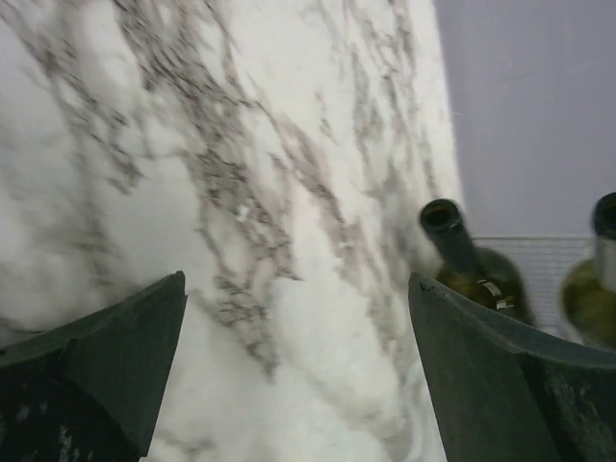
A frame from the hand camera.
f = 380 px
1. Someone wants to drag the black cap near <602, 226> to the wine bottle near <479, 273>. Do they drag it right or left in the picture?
Left
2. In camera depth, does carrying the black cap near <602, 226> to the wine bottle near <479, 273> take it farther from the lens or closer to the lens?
Farther
